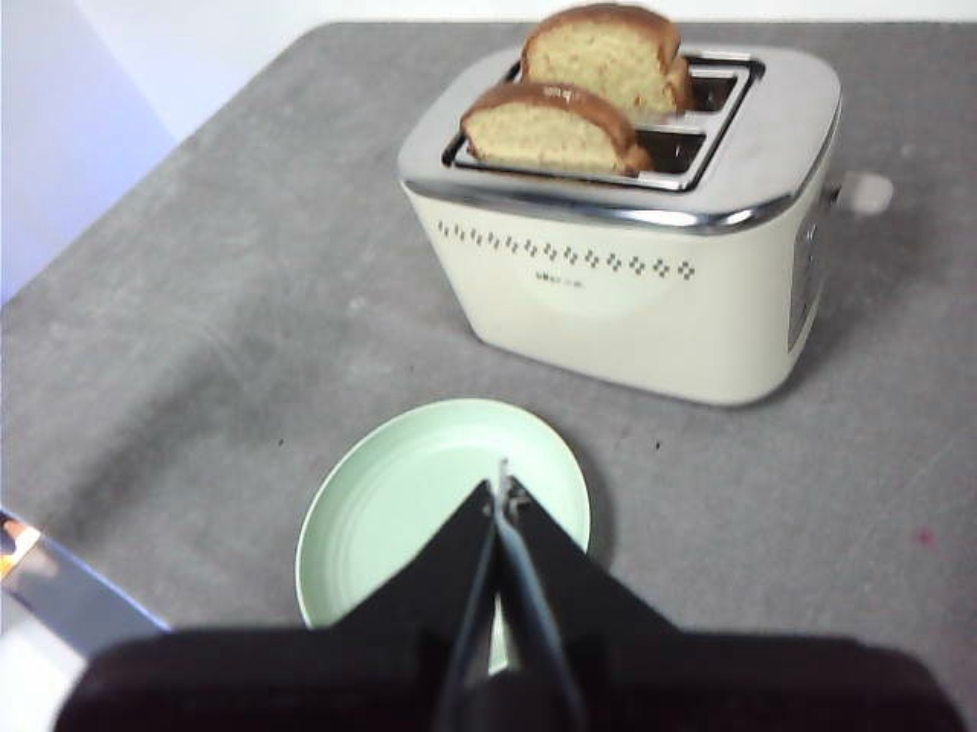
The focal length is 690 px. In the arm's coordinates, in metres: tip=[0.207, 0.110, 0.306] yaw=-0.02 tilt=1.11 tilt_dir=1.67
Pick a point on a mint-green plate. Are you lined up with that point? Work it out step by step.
Mint-green plate: pixel (435, 496)
Where the gripper would land if lowered vertically: below the picture
Gap right in the picture ≈ -0.113 m
Gap up in the picture ≈ 0.182 m
Picture right, in the arm's axes = (cos(yaw), sin(yaw)) = (cos(-0.02), sin(-0.02)) = (1.000, -0.020)
Picture up, in the arm's axes = (-sin(yaw), cos(yaw)) = (0.020, 1.000)
Move = gap right · picture right + gap up · picture up = -0.113 · (1.000, -0.020) + 0.182 · (0.020, 1.000) = (-0.109, 0.184) m
Goal = tip + move = (0.207, 0.110) + (-0.109, 0.184) = (0.098, 0.294) m
Length of the move = √((-0.109)² + 0.184²) = 0.214 m
Lined up (within 0.02 m)? 0.214 ≥ 0.02, so no
